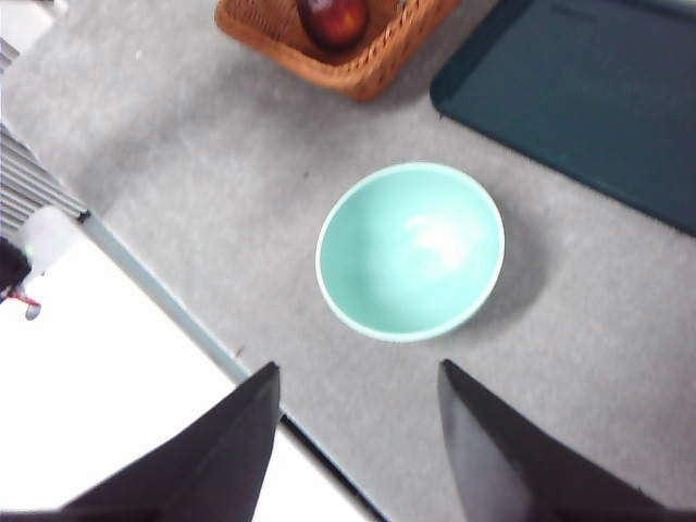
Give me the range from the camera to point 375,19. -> 45.6 cm.
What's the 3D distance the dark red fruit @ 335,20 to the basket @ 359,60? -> 7.8 cm.
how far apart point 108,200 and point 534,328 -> 41.2 cm.
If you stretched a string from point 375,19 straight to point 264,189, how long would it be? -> 19.1 cm.
